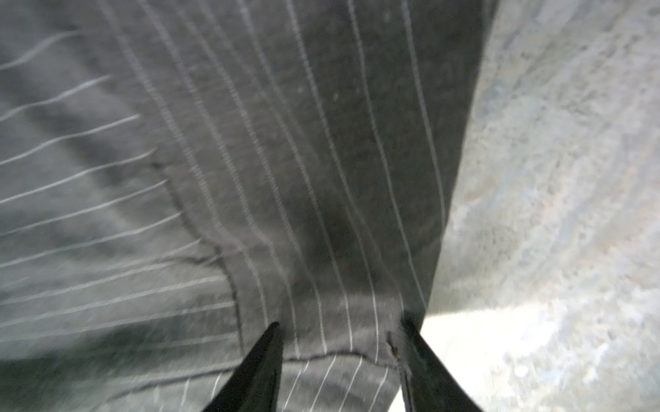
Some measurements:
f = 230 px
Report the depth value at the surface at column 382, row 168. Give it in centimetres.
About 7.7 centimetres.
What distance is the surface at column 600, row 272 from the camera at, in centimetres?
Roughly 8.6 centimetres.
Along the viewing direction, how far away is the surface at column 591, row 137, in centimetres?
It's about 7.0 centimetres away.
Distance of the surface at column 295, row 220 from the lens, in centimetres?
8.5 centimetres, roughly.
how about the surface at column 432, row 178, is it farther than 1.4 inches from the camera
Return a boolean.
True
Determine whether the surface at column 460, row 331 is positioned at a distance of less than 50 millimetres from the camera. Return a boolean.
False
